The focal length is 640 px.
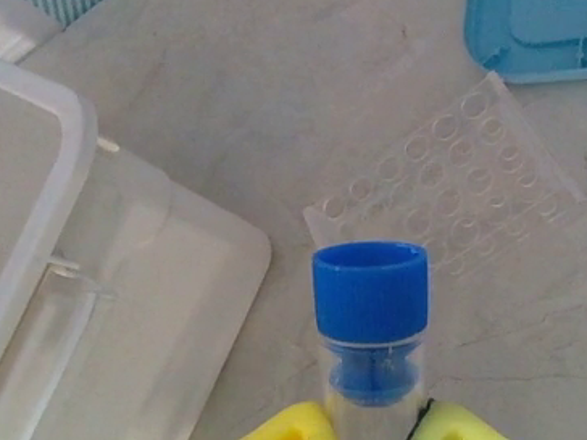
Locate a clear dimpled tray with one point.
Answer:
(442, 181)

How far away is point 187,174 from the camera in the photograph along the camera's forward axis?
489 millimetres

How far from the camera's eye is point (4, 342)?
27.0 centimetres

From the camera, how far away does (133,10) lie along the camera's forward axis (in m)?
0.60

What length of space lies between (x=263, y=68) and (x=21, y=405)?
0.933 feet

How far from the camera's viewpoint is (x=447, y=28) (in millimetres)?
386

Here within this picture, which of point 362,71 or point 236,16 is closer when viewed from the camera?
point 362,71

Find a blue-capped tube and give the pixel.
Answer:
(370, 295)

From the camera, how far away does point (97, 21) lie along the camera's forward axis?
24.97 inches

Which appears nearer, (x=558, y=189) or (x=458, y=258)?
(x=558, y=189)

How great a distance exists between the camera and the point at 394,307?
0.252 ft

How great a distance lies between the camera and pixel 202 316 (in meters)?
0.38

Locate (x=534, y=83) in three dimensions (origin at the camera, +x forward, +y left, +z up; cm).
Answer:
(33.9, -13.4, 7.6)

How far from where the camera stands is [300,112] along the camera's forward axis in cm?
44.0

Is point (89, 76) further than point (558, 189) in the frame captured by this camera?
Yes

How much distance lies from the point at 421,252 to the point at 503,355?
252 mm

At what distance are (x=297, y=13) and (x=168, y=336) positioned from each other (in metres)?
0.26

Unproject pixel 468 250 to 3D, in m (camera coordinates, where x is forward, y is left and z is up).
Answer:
(0.331, -0.093, -0.016)

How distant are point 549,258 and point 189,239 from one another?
18.7cm
